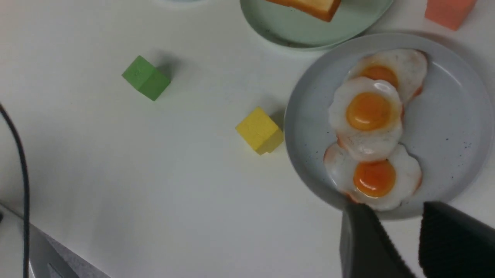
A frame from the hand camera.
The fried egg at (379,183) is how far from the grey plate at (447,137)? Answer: roughly 76 mm
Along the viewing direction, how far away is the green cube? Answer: roughly 420 mm
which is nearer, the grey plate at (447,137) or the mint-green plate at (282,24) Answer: the grey plate
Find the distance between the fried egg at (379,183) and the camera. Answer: roughly 325 mm
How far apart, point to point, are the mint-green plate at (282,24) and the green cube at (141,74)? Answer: roughly 178 mm
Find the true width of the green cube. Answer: roughly 34 mm
